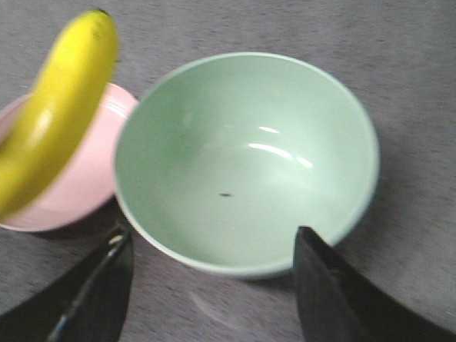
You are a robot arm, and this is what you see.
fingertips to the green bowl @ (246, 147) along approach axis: 25.2cm
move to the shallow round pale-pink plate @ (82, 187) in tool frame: left 13.2cm, down 10.5cm and forward 25.7cm
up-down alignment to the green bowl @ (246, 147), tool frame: down 5.9cm
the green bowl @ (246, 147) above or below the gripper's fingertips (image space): above
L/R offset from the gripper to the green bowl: right 3.7cm
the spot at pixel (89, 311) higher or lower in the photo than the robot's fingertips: lower
